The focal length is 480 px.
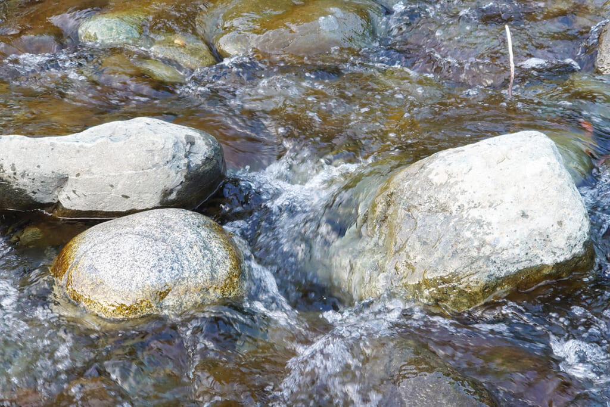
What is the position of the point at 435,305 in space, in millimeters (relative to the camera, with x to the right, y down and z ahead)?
(1038, 817, 3834)

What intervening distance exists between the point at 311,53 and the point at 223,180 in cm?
359

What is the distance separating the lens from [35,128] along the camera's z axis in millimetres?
6191

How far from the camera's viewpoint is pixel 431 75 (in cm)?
766

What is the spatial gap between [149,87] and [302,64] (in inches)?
96.7

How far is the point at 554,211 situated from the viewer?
357 cm

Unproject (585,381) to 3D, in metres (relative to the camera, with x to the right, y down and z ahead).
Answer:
(1.86, 1.18, 3.19)

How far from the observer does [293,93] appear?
7.21 meters

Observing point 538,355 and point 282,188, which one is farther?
point 282,188

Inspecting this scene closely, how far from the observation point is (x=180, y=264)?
13.0 feet

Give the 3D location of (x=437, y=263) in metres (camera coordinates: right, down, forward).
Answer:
(1.04, 0.47, 3.79)

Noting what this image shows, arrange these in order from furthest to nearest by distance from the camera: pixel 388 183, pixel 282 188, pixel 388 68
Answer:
pixel 388 68
pixel 282 188
pixel 388 183

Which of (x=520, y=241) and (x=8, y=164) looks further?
(x=8, y=164)

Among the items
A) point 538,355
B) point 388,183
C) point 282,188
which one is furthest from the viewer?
point 282,188

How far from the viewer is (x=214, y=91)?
24.3 feet

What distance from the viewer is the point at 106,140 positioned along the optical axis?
4762mm

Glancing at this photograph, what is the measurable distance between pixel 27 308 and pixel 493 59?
723 centimetres

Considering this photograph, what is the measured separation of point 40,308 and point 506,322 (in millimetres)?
3706

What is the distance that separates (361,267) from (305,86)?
3.97m

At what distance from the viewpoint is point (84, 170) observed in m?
4.73

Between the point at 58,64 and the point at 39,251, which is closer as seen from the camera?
the point at 39,251

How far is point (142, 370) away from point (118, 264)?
0.86 m

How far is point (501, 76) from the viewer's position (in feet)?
24.3
